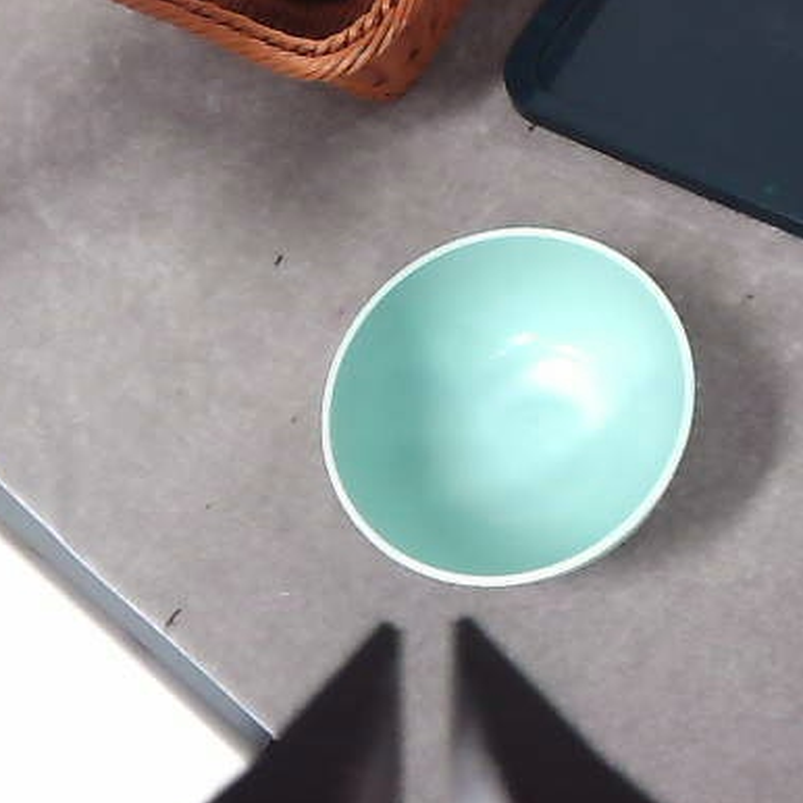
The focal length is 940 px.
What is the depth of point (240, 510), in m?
0.38
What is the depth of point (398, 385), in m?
0.33
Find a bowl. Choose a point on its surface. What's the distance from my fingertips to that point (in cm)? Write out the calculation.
Where the fingertips would meet: at (429, 650), depth ≈ 12.3 cm
Bowl: at (510, 392), depth ≈ 34.9 cm
Forward = object depth - fingertip depth = 34.9 - 12.3 = 22.6 cm
Right of the fingertips ≈ 3.2 cm
Down from the fingertips ≈ -4.2 cm
Distance = sqrt(forward^2 + right^2 + down^2) = sqrt(22.6^2 + 3.2^2 + (-4.2)^2) = 23.2 cm
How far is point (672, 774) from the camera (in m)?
0.29
